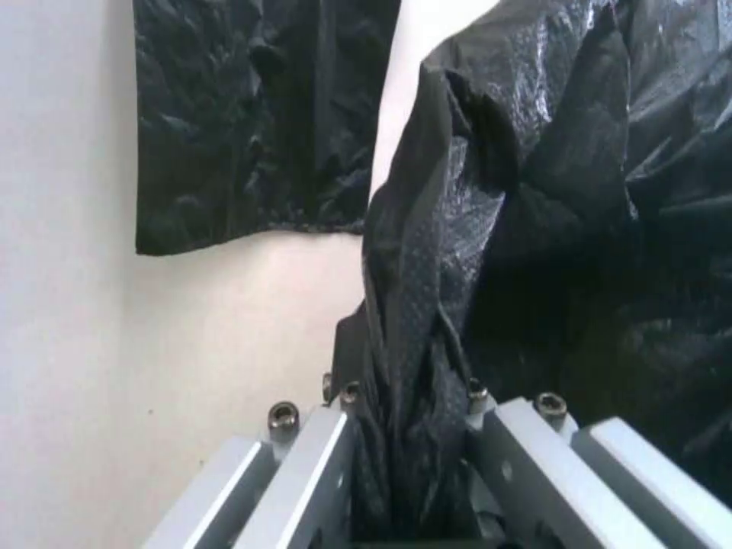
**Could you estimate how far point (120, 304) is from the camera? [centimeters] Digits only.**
38.8

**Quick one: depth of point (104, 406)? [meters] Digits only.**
0.408

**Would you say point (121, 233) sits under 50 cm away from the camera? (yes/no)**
yes

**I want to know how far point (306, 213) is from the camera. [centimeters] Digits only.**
46.1

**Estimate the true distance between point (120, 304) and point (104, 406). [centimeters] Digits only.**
9.5

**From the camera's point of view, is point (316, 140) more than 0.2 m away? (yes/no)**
yes

